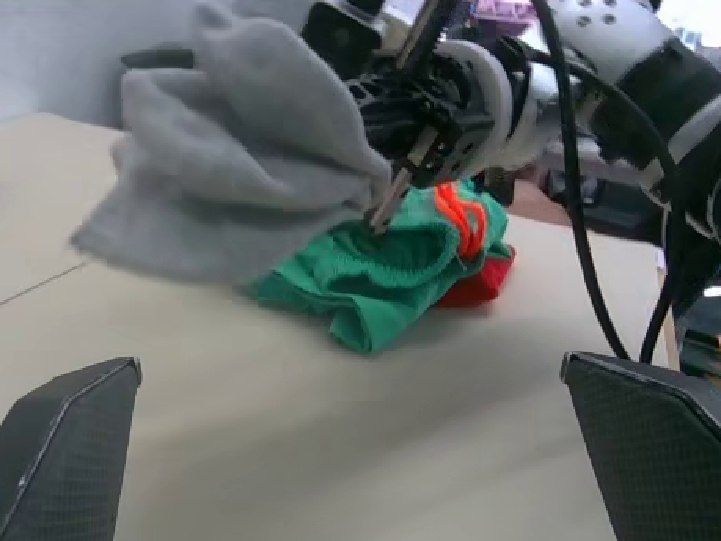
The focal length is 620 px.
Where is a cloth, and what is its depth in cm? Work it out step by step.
Position in the image: (245, 159)
Edges: (207, 282), (288, 29)
Span in the image = √((288 - 207)² + (282 - 29)²) = 266 px
Actual span ≈ 7.8 cm
Depth = focal length · actual span / span in the image = 620 · 7.8 / 266 = 18.2 cm
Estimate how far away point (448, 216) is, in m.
0.392
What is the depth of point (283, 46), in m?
0.180
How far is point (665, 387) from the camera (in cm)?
7.5
